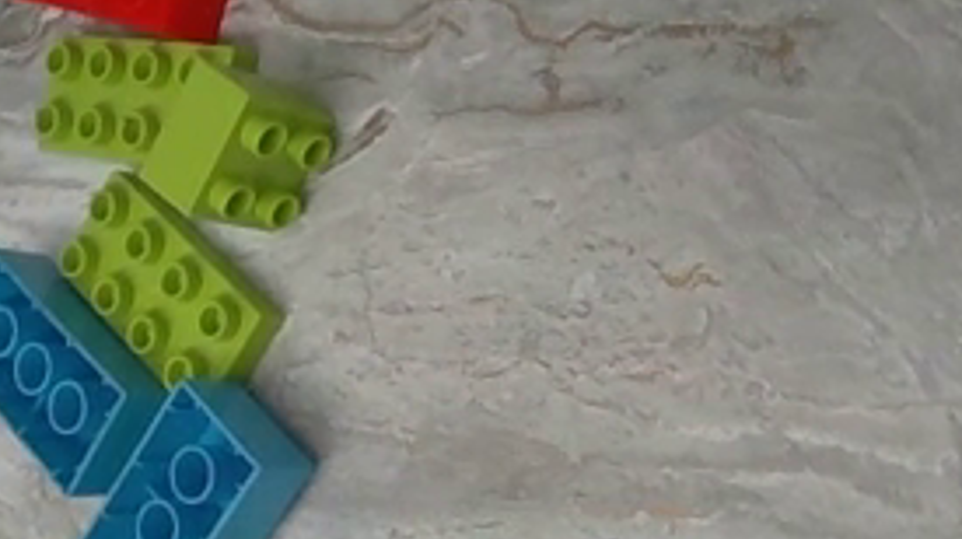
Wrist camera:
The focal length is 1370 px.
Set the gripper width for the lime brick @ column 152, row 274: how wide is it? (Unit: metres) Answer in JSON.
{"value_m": 0.03}
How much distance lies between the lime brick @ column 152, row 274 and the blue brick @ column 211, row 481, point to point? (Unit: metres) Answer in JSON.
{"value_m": 0.06}
